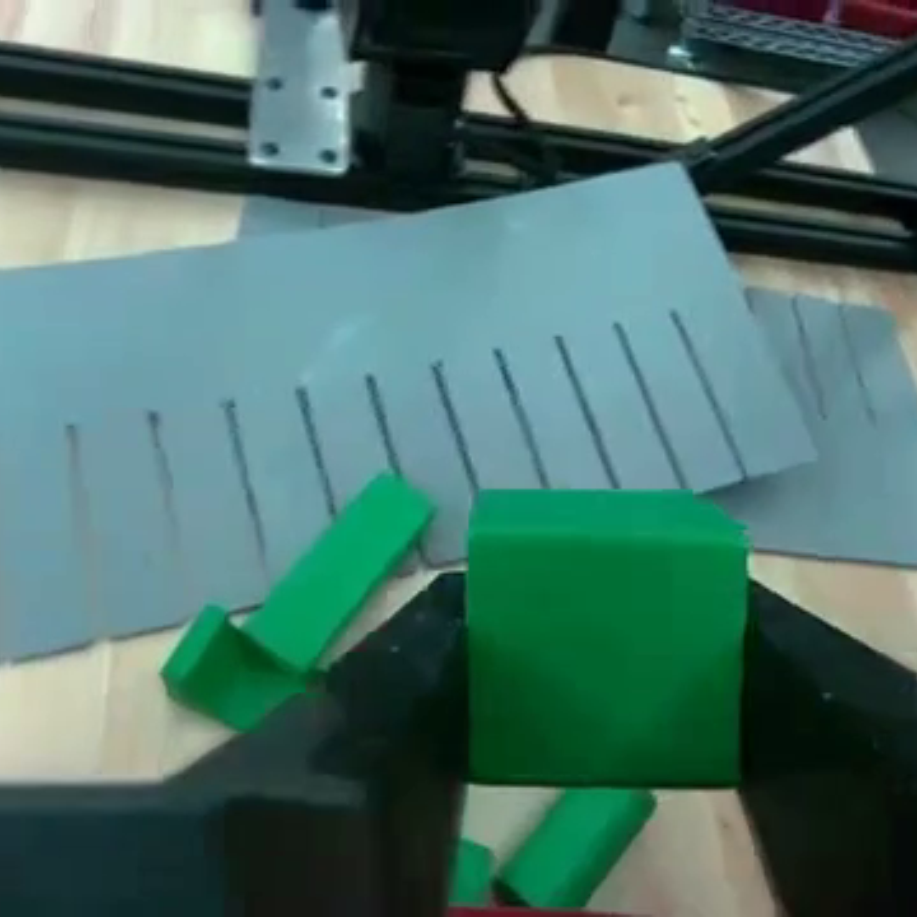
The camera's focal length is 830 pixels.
How long is the long green block seen at (337, 574) in actual size? Use a full sentence. The overall length of the long green block seen at (337, 574) works out to 88 millimeters.
Give me the width of the long green block seen at (337, 574), please. Use a full sentence. The long green block seen at (337, 574) is roughly 30 millimeters across.
